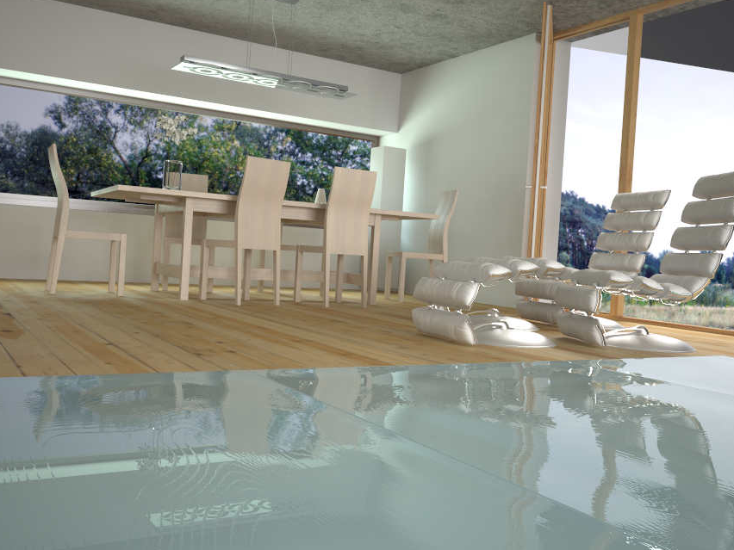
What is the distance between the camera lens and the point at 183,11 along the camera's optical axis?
22.3 feet

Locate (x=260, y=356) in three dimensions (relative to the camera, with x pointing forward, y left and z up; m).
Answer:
(2.85, 0.39, -0.30)

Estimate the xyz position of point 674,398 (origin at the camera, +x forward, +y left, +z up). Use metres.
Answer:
(2.43, -0.99, -0.40)

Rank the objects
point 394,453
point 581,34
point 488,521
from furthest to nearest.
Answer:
point 581,34
point 394,453
point 488,521

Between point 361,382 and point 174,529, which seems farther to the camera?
point 361,382

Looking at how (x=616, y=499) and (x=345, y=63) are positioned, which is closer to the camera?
(x=616, y=499)

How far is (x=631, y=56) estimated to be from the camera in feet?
19.5

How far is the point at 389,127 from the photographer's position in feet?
28.0

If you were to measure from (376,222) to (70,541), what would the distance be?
510cm

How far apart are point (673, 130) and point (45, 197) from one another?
18.0 ft

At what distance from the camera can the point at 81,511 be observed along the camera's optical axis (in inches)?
45.0

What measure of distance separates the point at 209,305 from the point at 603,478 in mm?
3931

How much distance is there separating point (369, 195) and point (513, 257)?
6.23 ft

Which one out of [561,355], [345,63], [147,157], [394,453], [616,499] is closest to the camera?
[616,499]

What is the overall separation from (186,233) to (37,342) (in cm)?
253

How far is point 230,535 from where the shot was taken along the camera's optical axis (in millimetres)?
1078

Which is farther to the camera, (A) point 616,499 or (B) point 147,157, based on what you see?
(B) point 147,157

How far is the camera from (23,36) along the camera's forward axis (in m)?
6.63

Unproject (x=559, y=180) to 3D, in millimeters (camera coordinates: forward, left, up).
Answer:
(6942, -1765, 868)

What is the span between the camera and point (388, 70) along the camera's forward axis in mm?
8438

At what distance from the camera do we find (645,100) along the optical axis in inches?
229

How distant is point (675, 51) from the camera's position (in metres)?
5.60

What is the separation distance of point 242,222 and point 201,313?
102 centimetres
